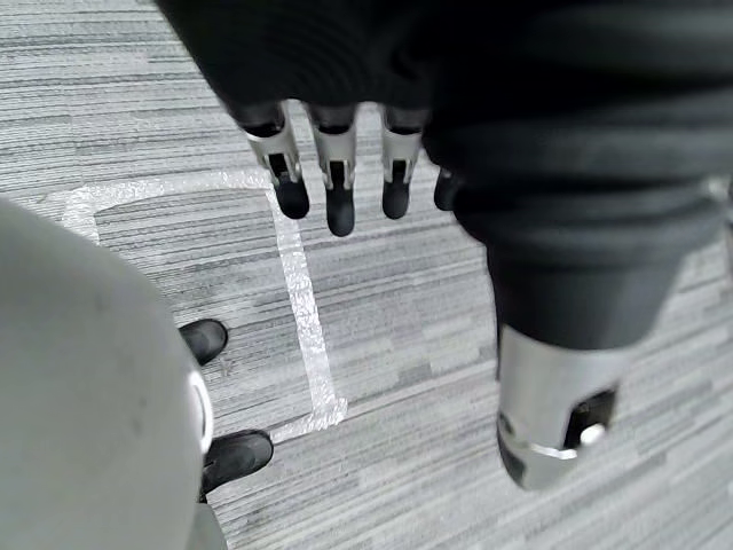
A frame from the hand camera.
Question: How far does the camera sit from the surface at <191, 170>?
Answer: about 0.536 m

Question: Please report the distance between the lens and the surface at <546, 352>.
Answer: about 0.062 m

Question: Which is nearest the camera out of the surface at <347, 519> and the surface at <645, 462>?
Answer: the surface at <347, 519>

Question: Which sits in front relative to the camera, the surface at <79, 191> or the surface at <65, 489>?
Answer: the surface at <65, 489>

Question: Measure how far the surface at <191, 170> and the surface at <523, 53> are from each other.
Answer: about 0.600 m

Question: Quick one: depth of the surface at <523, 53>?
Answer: about 0.042 m

